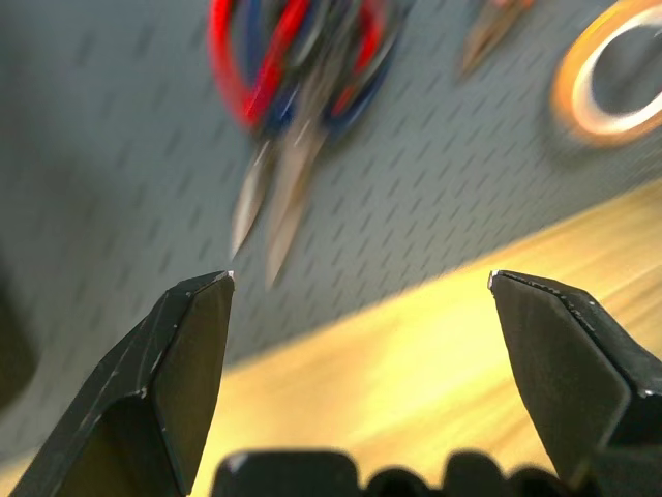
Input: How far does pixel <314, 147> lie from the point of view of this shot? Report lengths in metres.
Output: Maybe 0.237 metres.
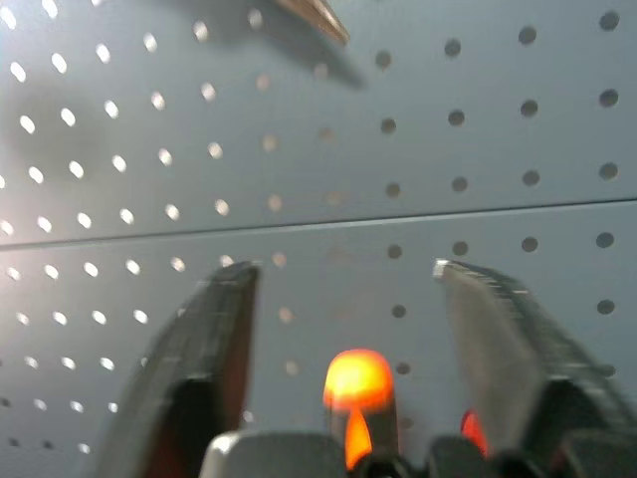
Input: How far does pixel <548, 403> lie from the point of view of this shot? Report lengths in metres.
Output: Maybe 0.063 metres.
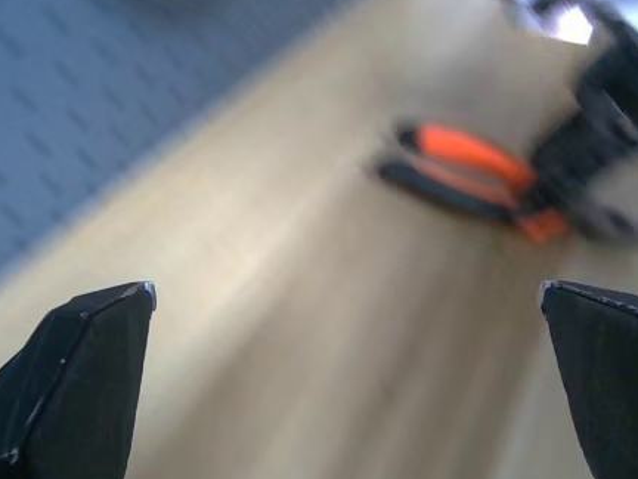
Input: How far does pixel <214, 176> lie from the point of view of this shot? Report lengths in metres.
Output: Maybe 0.350 metres.
